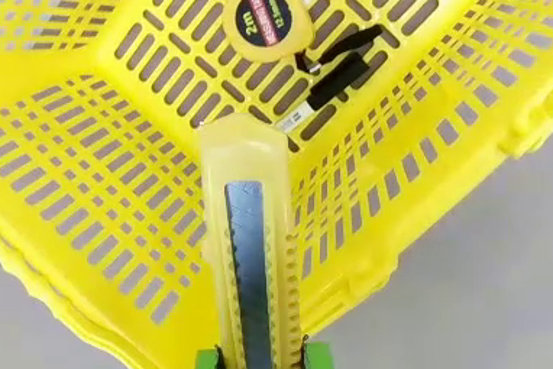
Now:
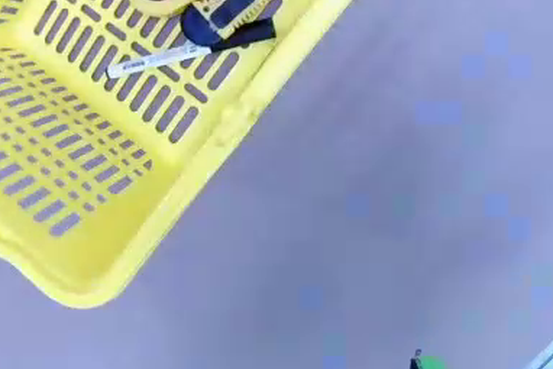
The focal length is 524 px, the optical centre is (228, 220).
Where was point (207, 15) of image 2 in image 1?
[308, 65]
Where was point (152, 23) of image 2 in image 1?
[246, 65]
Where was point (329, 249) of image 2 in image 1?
[401, 300]
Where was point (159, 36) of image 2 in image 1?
[252, 79]
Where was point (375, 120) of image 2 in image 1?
hidden
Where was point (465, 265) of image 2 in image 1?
[525, 325]
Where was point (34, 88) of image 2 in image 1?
[119, 128]
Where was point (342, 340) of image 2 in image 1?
out of view
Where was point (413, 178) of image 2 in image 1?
[491, 244]
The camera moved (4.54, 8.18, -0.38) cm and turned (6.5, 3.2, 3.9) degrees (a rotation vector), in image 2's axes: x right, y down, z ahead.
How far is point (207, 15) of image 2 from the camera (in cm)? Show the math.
In image 1: (308, 65)
Lens distortion: too large to triangulate
Depth ~ 36.4 cm
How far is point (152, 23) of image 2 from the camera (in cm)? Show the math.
In image 1: (246, 65)
Lens distortion: too large to triangulate
Depth ~ 39.4 cm
